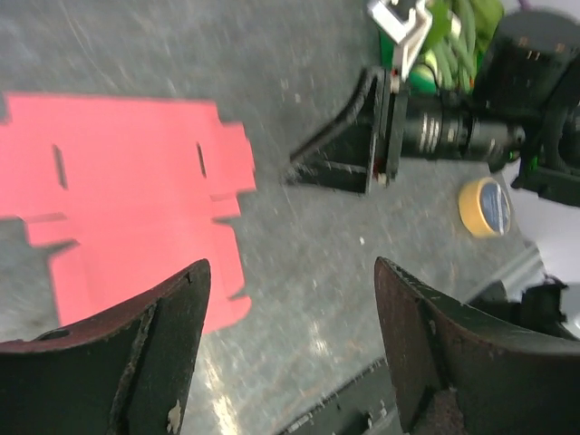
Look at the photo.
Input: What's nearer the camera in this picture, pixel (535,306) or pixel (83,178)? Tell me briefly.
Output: Should be pixel (83,178).
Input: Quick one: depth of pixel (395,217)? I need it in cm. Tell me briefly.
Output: It's roughly 52.4 cm from the lens.
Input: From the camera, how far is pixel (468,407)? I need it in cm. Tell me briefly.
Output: The depth is 6.9 cm.
